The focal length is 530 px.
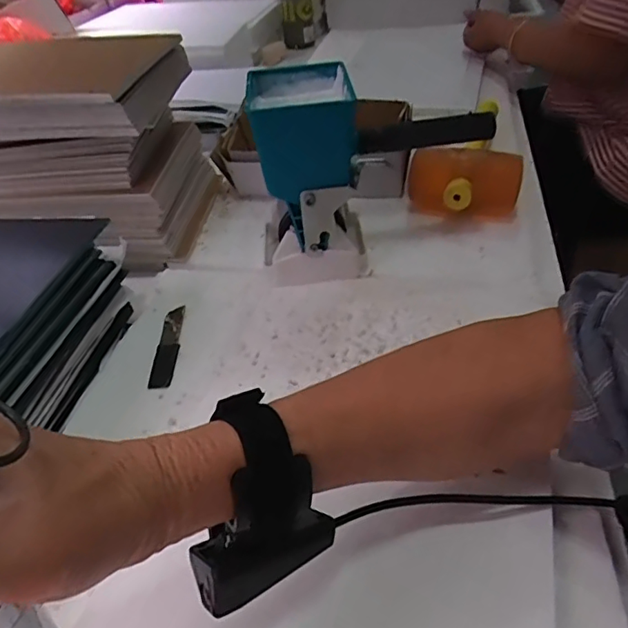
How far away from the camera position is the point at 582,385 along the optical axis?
0.257 metres

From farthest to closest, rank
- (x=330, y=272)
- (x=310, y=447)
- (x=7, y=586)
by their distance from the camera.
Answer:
1. (x=330, y=272)
2. (x=310, y=447)
3. (x=7, y=586)

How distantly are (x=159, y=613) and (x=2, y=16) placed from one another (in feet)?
4.153

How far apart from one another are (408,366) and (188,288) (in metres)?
0.346

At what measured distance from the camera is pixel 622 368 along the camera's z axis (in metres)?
0.249

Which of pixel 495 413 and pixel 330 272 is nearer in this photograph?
pixel 495 413

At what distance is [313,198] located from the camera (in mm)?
486

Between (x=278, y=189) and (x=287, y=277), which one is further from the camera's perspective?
(x=287, y=277)

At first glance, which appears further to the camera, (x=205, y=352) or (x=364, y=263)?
(x=364, y=263)

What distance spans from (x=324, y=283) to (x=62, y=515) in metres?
0.402

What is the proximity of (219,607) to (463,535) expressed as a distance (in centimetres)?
15.2

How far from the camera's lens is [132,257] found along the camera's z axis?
1.996 ft

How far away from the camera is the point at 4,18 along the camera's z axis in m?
1.114

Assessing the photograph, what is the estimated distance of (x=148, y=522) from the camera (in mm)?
200

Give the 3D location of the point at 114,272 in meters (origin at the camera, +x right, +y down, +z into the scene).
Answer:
(-0.192, -0.039, 0.511)

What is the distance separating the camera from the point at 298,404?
0.848 feet

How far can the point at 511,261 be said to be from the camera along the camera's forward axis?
54.4 centimetres

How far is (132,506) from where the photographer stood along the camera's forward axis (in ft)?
0.633

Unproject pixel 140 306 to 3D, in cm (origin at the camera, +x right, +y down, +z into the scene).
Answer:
(-18.8, -0.9, 57.8)

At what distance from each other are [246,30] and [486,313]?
3.397 ft

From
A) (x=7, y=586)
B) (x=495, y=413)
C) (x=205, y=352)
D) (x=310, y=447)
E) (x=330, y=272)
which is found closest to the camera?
(x=7, y=586)

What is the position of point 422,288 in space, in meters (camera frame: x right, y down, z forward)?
(0.108, -0.025, 0.532)

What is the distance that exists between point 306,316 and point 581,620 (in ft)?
1.060
